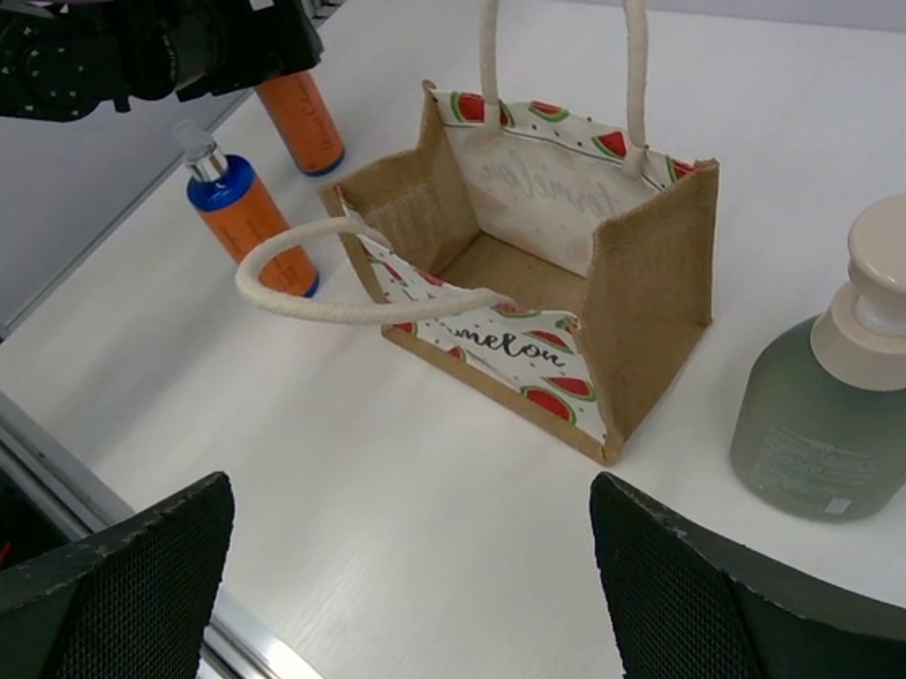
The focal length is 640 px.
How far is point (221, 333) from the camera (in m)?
0.592
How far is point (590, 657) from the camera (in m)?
0.369
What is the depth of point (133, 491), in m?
0.527
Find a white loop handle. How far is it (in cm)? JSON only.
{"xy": [282, 303], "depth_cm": 28.0}
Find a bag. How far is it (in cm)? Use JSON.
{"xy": [534, 206], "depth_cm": 47.5}
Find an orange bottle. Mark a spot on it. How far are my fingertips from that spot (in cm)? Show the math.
Where the fingertips would meet: pixel (408, 480), depth ≈ 14.9 cm
Orange bottle: pixel (292, 101), depth ≈ 60.2 cm
Forward = object depth − fingertip depth = 60.2 − 14.9 = 45.3 cm
Right of the fingertips ≈ -12.2 cm
Down from the fingertips ≈ -30.0 cm
Total distance = √(forward² + right² + down²) = √(45.3² + (-12.2)² + (-30.0)²) = 55.7 cm
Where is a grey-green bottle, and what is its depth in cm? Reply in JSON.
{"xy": [840, 420], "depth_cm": 28.3}
